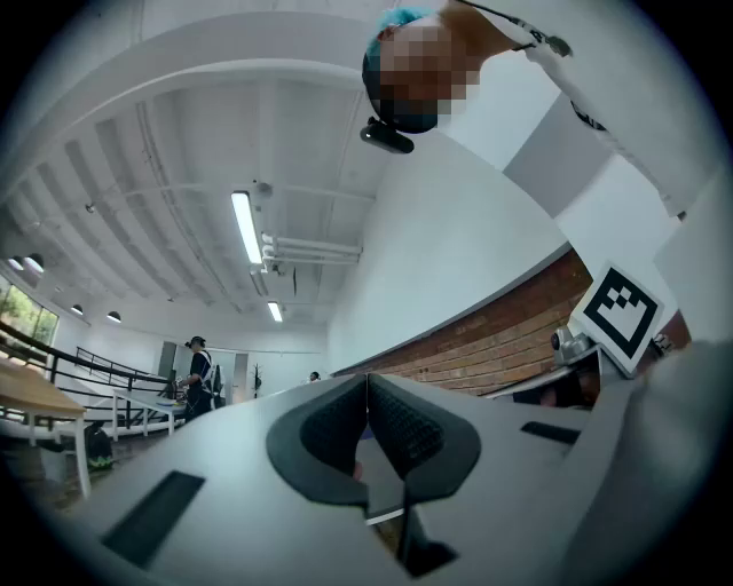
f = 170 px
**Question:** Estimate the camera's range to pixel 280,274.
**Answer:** Pixel 280,274 sits about 8.9 feet away.

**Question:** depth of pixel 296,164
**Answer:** It's about 5.9 feet away.

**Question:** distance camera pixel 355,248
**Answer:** Maybe 8.0 feet.

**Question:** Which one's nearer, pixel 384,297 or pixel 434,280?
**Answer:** Pretty sure it's pixel 434,280.

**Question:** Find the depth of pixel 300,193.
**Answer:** Looks like 6.9 feet.

